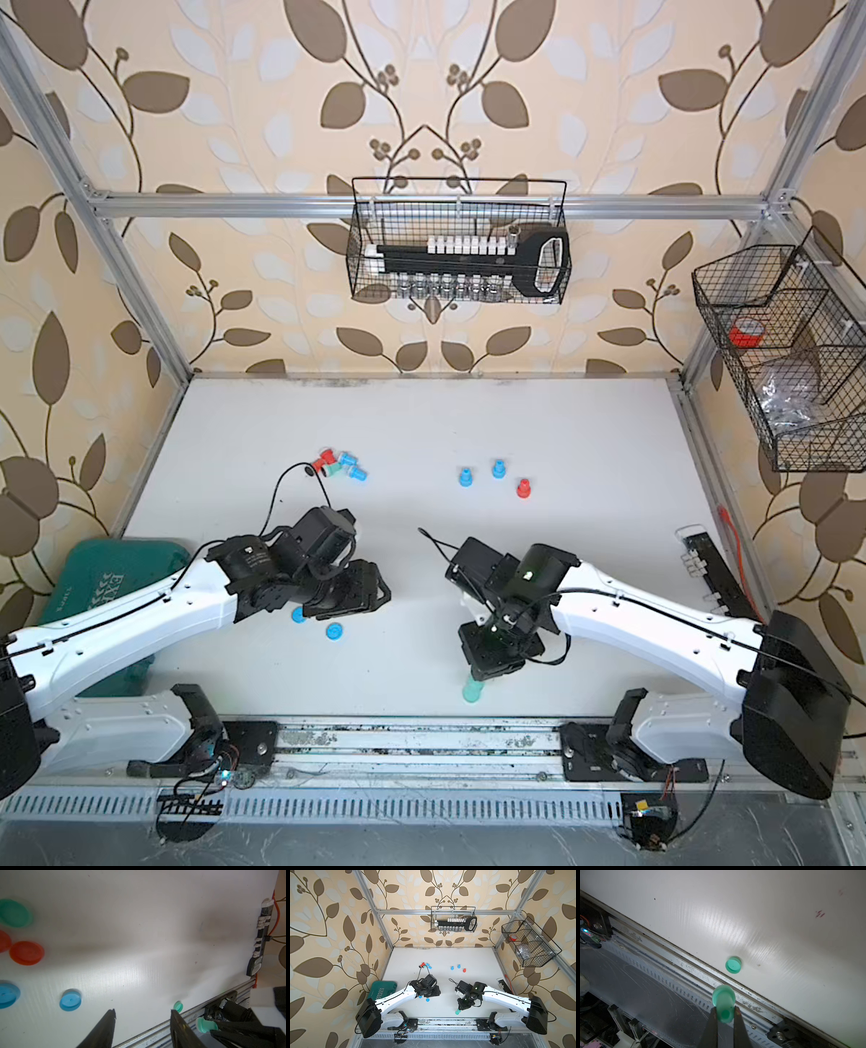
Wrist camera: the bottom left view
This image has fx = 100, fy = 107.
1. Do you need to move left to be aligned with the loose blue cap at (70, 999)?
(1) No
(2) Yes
2
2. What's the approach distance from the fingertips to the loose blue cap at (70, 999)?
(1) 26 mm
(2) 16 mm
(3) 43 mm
3
